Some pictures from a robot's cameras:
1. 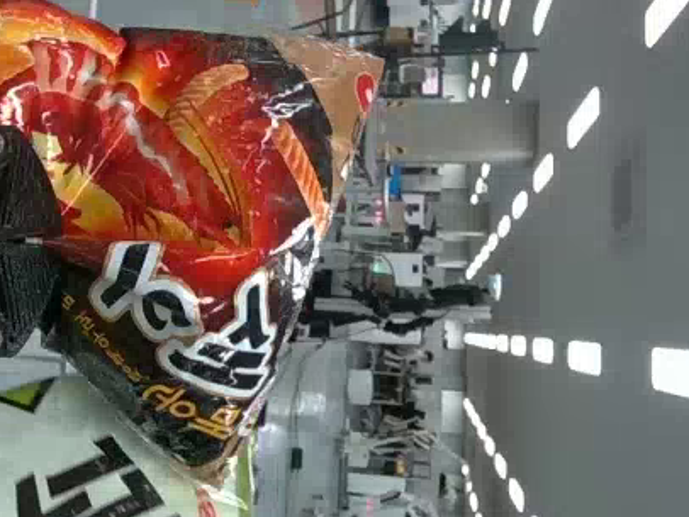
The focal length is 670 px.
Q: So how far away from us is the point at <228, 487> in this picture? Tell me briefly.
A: 25.8 cm, roughly.
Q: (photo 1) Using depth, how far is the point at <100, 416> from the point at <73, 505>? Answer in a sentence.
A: I get 3.2 cm.
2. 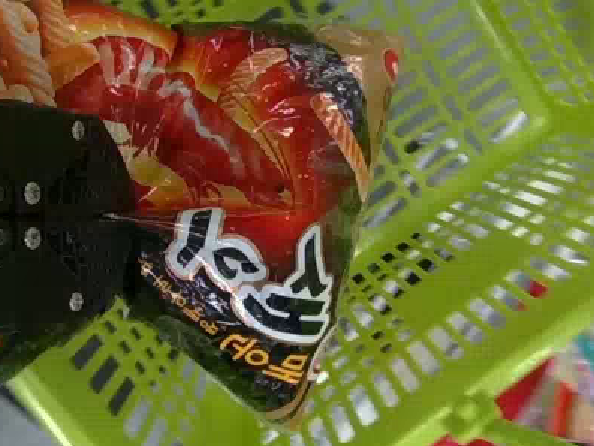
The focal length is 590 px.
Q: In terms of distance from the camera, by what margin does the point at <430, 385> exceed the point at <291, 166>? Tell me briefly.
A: By about 5.4 cm.
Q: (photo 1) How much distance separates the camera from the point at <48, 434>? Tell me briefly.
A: 22.2 cm.
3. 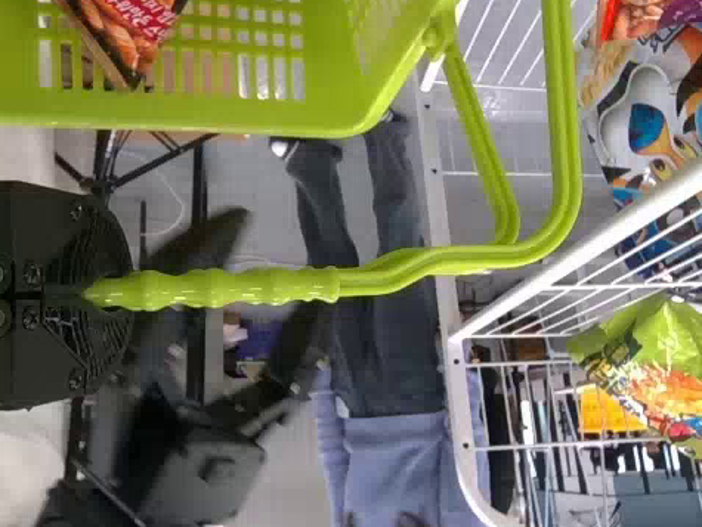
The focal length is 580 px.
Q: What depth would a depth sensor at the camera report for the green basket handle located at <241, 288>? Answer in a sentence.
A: The depth is 15.8 cm.
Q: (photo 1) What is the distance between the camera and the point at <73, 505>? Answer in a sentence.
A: I'd say 21.9 cm.
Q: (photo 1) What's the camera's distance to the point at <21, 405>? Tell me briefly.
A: 22.1 cm.
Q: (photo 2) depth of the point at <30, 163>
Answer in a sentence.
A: I'd say 13.7 cm.
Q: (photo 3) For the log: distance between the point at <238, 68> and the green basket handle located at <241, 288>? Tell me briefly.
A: Roughly 27.0 cm.
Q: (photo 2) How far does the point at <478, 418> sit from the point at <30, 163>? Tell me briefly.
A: About 18.1 cm.
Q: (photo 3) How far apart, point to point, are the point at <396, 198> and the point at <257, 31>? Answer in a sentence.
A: I'd say 110.5 cm.
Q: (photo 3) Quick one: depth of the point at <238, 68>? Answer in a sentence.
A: The depth is 38.7 cm.
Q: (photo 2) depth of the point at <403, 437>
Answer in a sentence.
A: It's about 23.5 cm away.
